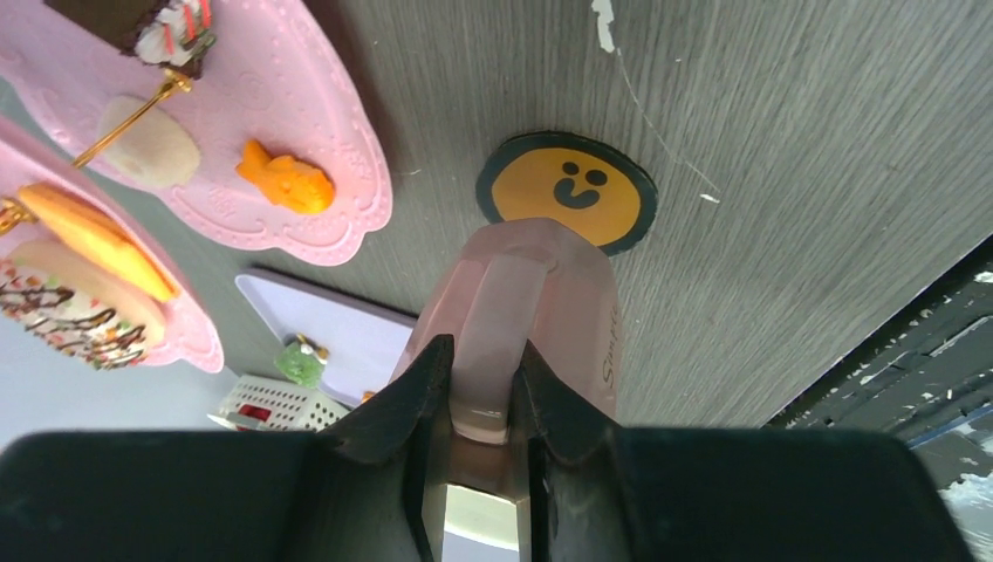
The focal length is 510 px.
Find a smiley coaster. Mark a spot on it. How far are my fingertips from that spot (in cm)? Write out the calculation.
Where the fingertips would meet: pixel (479, 348), depth ≈ 14.9 cm
Smiley coaster: pixel (556, 176), depth ≈ 23.3 cm
Ahead = object depth - fingertip depth = 23.3 - 14.9 = 8.4 cm
Right of the fingertips ≈ 3.4 cm
Down from the fingertips ≈ -6.9 cm
Straight-line distance = sqrt(ahead^2 + right^2 + down^2) = sqrt(8.4^2 + 3.4^2 + (-6.9)^2) = 11.4 cm
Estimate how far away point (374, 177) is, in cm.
26.0
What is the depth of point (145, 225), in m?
0.459
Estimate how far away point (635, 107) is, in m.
0.192
